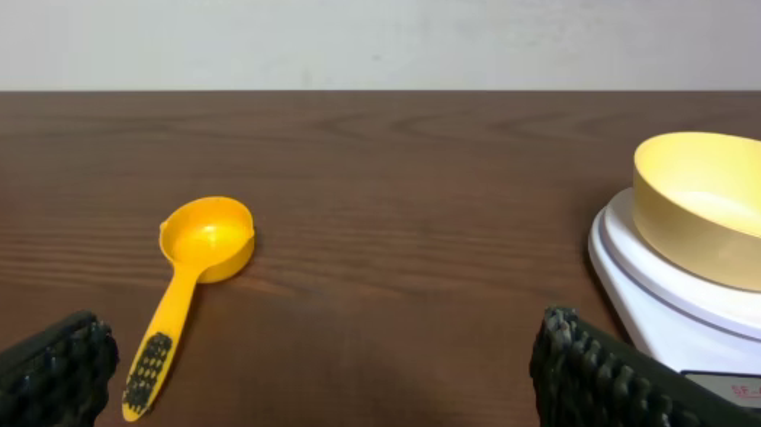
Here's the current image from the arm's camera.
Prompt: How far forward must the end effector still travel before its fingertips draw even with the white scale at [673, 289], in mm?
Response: Around 141 millimeters forward.

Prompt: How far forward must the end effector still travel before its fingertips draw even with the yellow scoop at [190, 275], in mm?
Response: Around 174 millimeters forward.

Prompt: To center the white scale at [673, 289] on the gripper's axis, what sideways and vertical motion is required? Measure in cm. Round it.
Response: Move the gripper 20 centimeters right and 11 centimeters down.

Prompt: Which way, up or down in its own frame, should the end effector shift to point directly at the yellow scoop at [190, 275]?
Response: Go down.

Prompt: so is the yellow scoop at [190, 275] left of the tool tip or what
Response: yes

